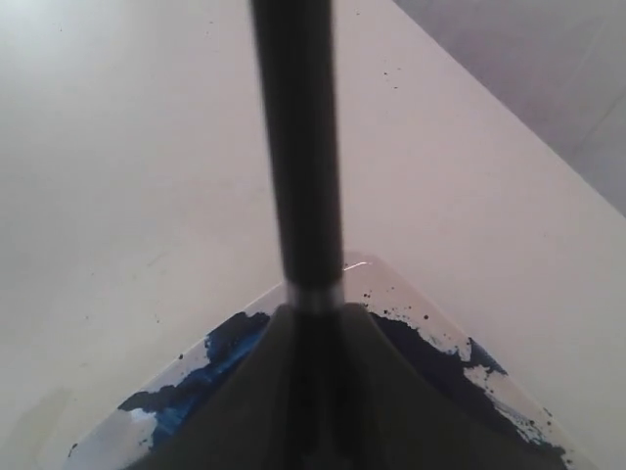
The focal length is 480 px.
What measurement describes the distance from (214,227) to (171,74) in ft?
0.592

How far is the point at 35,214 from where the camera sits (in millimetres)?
357

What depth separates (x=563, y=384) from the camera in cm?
31.5

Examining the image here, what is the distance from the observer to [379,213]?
1.256 feet

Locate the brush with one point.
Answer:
[298,147]

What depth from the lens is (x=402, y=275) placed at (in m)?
0.351

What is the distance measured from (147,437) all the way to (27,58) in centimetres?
36.9

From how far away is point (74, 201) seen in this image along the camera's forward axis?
36.7 cm

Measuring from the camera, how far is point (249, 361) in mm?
90

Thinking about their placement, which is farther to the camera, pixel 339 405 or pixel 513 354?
pixel 513 354

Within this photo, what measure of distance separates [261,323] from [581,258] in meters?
0.251

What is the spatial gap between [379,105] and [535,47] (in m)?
0.179

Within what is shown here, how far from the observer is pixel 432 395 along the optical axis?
7.7 centimetres

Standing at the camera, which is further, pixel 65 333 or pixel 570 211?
pixel 570 211

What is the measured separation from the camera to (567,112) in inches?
19.15

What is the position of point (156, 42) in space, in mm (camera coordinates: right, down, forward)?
(-155, -170, 483)

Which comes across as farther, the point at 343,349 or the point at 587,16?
the point at 587,16

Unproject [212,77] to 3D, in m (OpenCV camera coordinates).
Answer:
(-0.095, -0.129, 0.460)

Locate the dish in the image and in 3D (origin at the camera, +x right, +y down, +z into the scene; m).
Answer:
[411,299], at (0.069, 0.059, 0.335)
